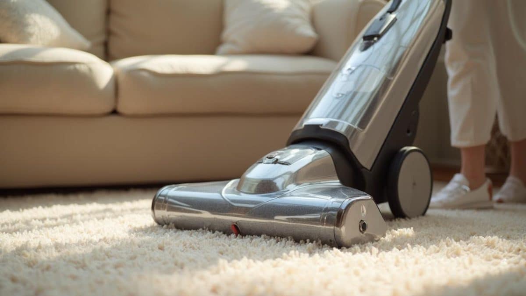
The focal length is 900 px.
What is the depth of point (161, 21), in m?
3.366
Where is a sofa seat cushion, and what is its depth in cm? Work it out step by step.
Position in the image: (219, 83)
Edges: (118, 86), (323, 81)
Span in pixels = √((323 − 118)² + (86 − 81)²) = 205 px
Real span ≈ 64.2 cm
Distance = focal length × real span / span in pixels = 900 × 64.2 / 205 = 281.9 cm
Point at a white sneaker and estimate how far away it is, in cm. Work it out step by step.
Position in the image: (463, 194)
Edges: (431, 198), (491, 193)
Span in pixels = √((491 − 431)² + (198 − 193)²) = 60 px
Real span ≈ 16.4 cm
Distance = focal length × real span / span in pixels = 900 × 16.4 / 60 = 246.0 cm
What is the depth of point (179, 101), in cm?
275.1
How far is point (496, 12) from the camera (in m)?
2.431
